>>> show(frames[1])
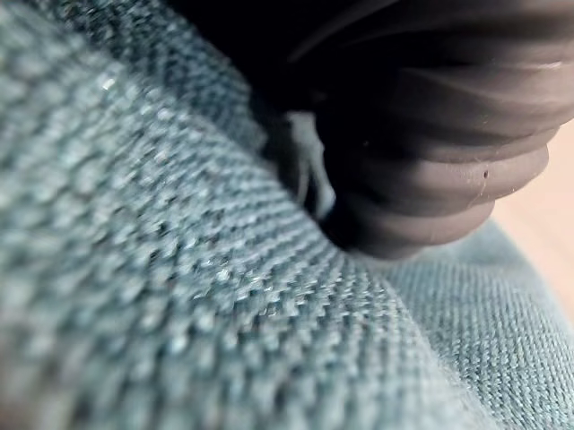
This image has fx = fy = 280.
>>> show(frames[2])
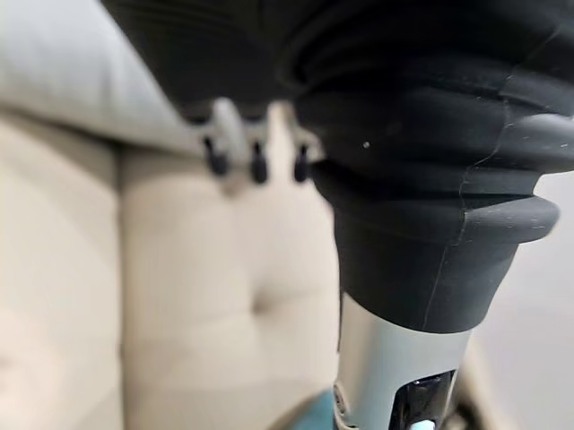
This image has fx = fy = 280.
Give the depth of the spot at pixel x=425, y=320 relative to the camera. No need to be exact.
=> about 7 cm
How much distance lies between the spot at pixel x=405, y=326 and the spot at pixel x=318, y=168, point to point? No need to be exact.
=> about 5 cm
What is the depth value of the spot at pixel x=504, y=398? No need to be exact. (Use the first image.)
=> about 7 cm
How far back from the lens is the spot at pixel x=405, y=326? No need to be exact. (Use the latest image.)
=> about 8 cm
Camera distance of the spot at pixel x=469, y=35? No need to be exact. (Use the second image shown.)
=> about 4 cm
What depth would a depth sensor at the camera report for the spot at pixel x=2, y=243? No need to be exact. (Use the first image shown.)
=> about 4 cm
